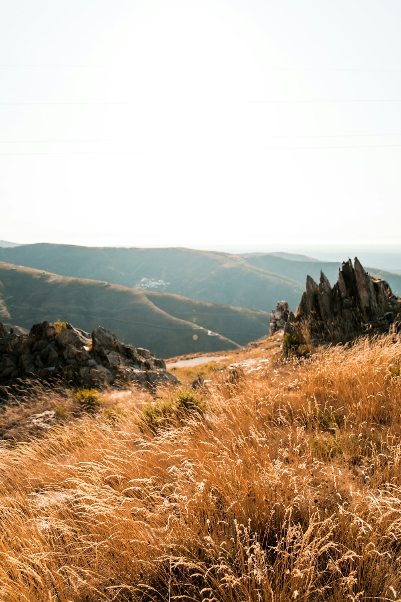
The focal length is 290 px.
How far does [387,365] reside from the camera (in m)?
5.20

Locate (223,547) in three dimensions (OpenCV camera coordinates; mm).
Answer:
(182, 1945, 2268)

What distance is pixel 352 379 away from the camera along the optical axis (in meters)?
5.12

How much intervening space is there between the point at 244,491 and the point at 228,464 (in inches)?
22.9

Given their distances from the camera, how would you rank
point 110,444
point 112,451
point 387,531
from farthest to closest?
point 110,444 > point 112,451 > point 387,531

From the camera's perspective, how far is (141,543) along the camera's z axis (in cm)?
228

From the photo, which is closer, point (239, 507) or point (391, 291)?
point (239, 507)

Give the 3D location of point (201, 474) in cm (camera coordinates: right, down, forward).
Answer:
(1, 181, 300)

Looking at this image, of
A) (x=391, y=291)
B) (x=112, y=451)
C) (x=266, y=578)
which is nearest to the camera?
(x=266, y=578)

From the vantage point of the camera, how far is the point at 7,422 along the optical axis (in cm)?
855

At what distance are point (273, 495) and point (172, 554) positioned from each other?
93 cm

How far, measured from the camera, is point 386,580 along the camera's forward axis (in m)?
1.88

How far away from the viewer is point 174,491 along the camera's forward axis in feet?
9.32

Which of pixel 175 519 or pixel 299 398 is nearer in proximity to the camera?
pixel 175 519

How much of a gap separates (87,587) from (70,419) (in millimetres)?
6865

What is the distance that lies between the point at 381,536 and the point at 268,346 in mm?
23473

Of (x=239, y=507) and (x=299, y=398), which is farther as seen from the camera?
(x=299, y=398)

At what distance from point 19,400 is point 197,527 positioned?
10538 mm

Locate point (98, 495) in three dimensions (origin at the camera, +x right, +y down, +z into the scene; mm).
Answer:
(-1064, 2029, 3002)

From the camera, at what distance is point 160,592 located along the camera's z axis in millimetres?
1978

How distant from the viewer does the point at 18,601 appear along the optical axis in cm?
201

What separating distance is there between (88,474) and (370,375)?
4.65 meters

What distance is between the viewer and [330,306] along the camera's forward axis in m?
14.3
